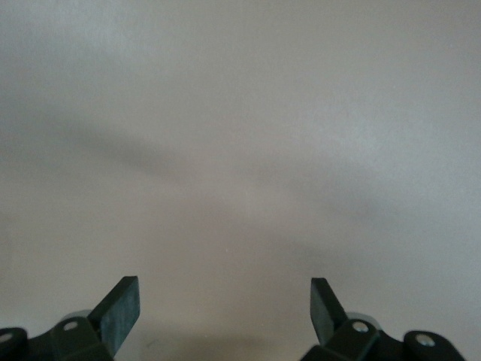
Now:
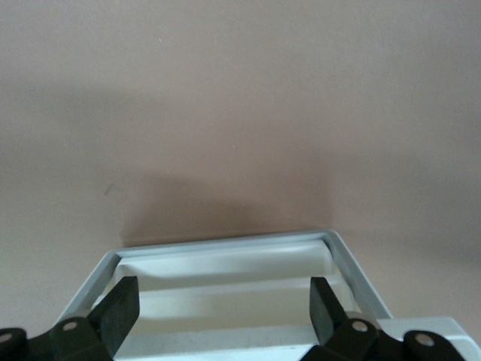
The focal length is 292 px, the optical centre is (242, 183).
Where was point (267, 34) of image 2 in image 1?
[305, 259]
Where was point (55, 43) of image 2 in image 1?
[143, 241]
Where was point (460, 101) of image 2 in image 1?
[425, 314]
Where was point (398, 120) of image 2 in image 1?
[383, 320]
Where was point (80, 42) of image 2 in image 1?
[164, 243]
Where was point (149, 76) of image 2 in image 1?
[212, 272]
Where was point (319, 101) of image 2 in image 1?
hidden
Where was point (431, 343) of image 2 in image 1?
on the gripper
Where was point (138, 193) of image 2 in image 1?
[177, 349]
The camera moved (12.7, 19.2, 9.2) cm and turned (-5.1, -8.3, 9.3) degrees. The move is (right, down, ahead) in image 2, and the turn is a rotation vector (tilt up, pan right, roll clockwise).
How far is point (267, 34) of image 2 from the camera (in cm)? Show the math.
Match in image 1: (305, 259)
Lens distortion: small
With the camera's turn undone = (305, 259) rotated by (5.1, 8.3, -9.3) degrees = (359, 220)
Parallax in y = 220 − 34 = 186 px
Pixels from centre = 220 − 183 = 37 px
Depth = (focal length × move down − pixels from centre × move ahead) / parallax = (292 × 19.2 − 37 × 9.2) / 186 = (5606.4 − 340.4) / 186 = 5266 / 186 = 28.3 cm
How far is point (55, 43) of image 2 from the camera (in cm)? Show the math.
Match in image 1: (143, 241)
Lens distortion: small
With the camera's turn undone = (143, 241) rotated by (5.1, 8.3, -9.3) degrees = (197, 224)
Parallax in y = 224 − 43 = 181 px
Pixels from centre = 224 − 183 = 41 px
Depth = (focal length × move down − pixels from centre × move ahead) / parallax = (292 × 19.2 − 41 × 9.2) / 181 = (5606.4 − 377.2) / 181 = 5229.2 / 181 = 28.9 cm
